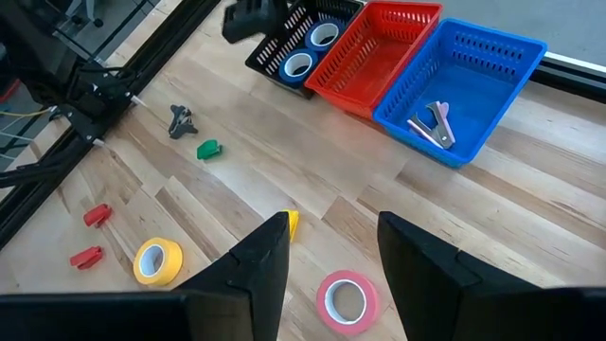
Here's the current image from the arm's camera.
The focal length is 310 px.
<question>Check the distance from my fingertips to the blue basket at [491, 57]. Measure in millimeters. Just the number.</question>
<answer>344</answer>
